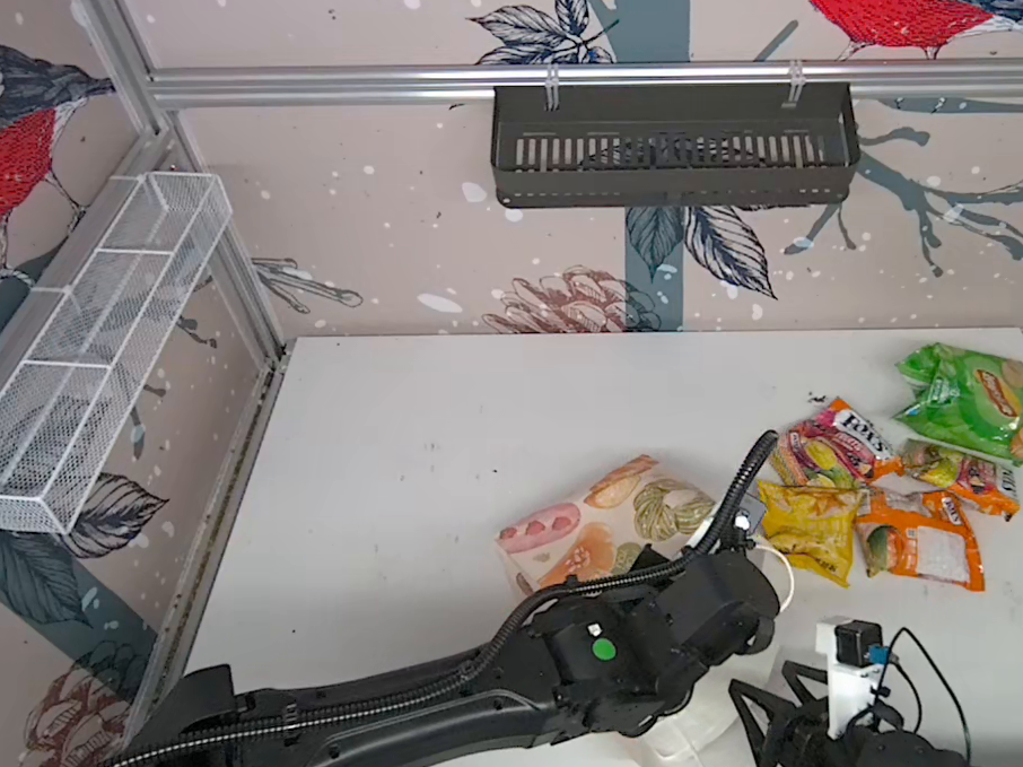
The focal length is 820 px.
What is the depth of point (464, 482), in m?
1.070
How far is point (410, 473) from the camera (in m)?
1.082
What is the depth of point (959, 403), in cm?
104.2
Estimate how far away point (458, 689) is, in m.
0.473
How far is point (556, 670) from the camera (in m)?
0.511
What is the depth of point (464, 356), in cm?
123.4
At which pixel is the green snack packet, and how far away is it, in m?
(982, 400), 1.043 m
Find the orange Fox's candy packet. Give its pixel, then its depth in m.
(928, 535), 0.974 m
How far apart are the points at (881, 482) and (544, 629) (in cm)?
64.9
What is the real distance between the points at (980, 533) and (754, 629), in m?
0.587
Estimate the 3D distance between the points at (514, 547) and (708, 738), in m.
0.278
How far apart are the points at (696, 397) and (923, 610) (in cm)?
40.1
